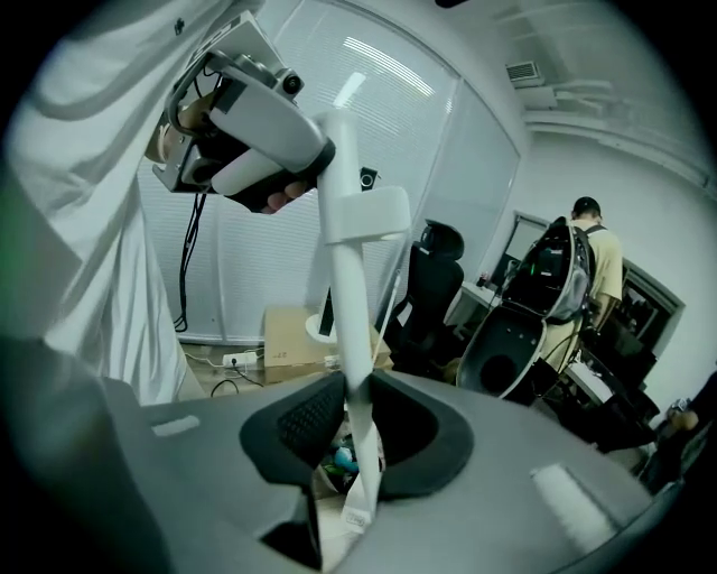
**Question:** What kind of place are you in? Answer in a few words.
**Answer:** An indoor office or workroom

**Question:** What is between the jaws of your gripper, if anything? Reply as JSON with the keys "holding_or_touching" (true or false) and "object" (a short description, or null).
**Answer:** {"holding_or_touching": true, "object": "long white pole-like handle"}

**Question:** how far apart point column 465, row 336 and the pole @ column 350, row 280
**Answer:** Approx. 42.9 inches.

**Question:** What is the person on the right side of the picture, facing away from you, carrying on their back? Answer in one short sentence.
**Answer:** It is a large, mostly black backpack.

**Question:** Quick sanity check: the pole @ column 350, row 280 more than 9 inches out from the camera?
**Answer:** No.

